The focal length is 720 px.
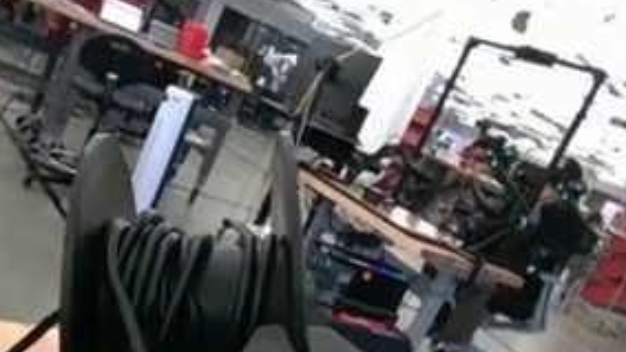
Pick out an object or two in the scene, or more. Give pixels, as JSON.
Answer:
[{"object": "black round puck", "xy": [171, 313]}]

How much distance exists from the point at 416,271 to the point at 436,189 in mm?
433

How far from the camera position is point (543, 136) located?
4090 millimetres

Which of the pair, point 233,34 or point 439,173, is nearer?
point 439,173

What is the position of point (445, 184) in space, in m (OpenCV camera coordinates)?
(0.646, 0.050, 3.659)

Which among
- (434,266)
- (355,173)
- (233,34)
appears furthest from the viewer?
(233,34)

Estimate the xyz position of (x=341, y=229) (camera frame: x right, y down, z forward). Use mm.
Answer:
(140, 283, 3787)

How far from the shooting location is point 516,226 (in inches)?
142.17

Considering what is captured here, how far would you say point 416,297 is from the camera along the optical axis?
3.52 meters

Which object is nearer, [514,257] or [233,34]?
[514,257]

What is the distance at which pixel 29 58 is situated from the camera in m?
4.36

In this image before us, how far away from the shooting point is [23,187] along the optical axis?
159.16 inches

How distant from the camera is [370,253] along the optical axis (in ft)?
11.80

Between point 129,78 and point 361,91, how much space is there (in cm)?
139.9

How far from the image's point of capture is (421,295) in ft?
11.46

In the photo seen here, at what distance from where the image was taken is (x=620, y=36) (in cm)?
522.3

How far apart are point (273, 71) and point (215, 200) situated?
1007 millimetres

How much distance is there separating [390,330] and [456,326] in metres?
0.54
